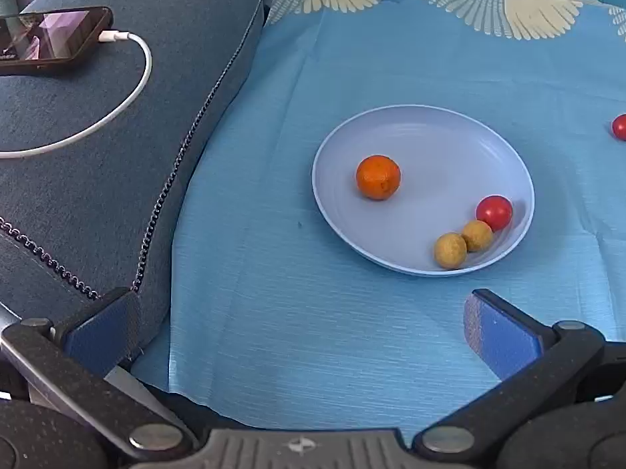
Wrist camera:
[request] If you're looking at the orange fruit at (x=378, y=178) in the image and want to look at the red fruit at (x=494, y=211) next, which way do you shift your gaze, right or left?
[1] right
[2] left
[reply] 1
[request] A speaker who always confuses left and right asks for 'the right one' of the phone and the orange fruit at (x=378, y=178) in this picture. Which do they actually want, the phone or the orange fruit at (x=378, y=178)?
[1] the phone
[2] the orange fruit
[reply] 1
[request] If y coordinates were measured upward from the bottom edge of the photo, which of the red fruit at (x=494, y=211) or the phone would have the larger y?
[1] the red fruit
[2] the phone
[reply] 2
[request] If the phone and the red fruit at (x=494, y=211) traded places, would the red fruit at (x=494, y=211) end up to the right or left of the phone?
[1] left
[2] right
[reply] 1
